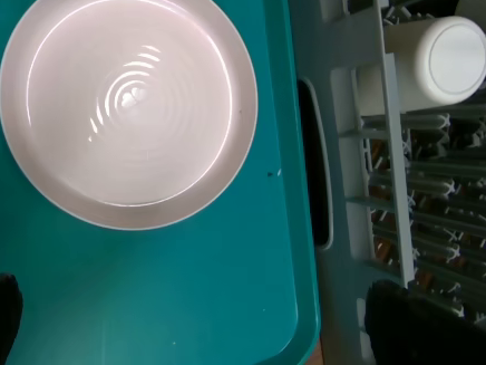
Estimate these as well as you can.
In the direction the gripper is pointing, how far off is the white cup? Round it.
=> 7 inches
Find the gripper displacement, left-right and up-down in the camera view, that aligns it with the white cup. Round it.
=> 6 inches right, then 2 inches up
